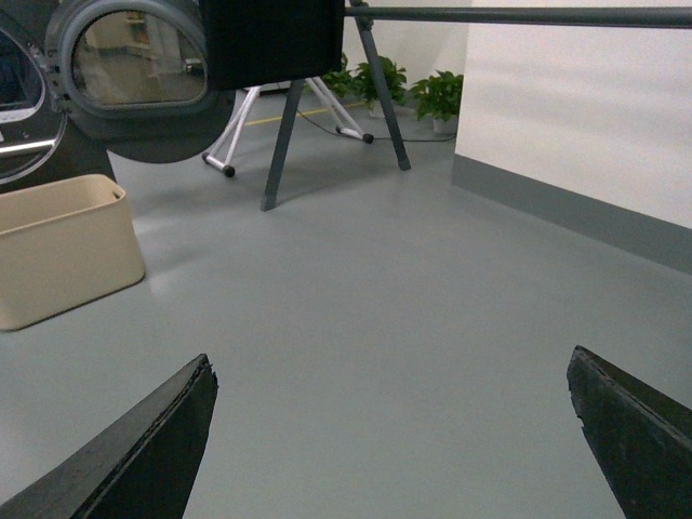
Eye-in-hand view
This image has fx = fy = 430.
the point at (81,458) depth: 0.066 meters
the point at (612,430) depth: 0.084 meters
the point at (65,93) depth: 1.121 meters
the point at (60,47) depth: 1.063 meters
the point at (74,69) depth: 1.094 meters
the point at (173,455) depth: 0.080 meters
